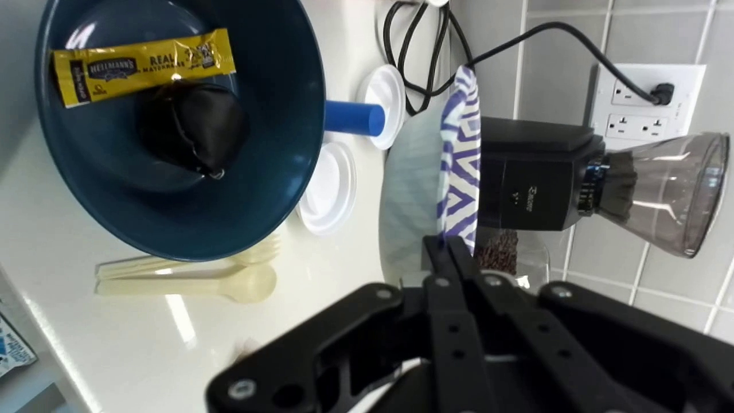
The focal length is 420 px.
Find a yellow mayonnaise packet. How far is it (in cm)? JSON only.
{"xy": [144, 66], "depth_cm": 24.1}
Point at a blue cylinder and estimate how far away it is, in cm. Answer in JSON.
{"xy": [350, 118], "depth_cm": 37.8}
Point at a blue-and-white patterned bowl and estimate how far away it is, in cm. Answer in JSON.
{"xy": [412, 201], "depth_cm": 17.3}
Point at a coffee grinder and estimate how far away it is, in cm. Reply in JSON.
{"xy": [534, 178], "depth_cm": 45.5}
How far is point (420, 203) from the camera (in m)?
0.170
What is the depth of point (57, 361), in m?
0.240
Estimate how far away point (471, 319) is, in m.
0.100
